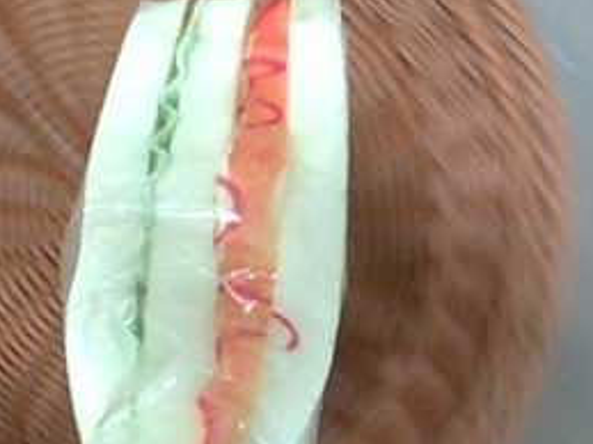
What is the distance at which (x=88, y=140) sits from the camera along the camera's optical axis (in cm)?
32.7

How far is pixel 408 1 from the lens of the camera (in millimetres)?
283

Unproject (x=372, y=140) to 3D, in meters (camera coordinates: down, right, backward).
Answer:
(-0.028, 0.026, -0.312)

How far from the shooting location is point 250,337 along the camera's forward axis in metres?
0.148

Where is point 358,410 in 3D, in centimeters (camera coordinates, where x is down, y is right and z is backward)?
(6.8, 2.2, -32.2)

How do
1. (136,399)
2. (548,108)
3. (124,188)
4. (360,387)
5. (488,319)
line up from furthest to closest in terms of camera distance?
1. (360,387)
2. (488,319)
3. (548,108)
4. (124,188)
5. (136,399)

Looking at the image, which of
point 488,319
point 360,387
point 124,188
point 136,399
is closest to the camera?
point 136,399

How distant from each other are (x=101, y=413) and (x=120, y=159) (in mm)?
51

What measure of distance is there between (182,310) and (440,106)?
170mm

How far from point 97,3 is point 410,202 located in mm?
133

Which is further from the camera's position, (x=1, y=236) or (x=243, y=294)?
(x=1, y=236)

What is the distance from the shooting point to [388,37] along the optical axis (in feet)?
0.995

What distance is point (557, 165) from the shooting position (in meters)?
0.262

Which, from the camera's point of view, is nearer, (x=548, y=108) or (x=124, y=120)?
(x=124, y=120)

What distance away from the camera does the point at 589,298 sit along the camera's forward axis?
12.92 inches

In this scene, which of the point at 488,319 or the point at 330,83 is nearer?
the point at 330,83

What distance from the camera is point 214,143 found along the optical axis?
0.171 m

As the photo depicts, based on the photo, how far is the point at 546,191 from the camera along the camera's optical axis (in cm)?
26.4

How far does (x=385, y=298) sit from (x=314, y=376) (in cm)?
17.5

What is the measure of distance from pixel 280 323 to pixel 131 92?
0.063 m

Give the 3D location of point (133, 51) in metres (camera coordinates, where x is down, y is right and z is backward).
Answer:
(-0.037, -0.035, -0.190)

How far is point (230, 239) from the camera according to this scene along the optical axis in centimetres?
15.7

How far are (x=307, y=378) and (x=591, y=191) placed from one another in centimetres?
20.7
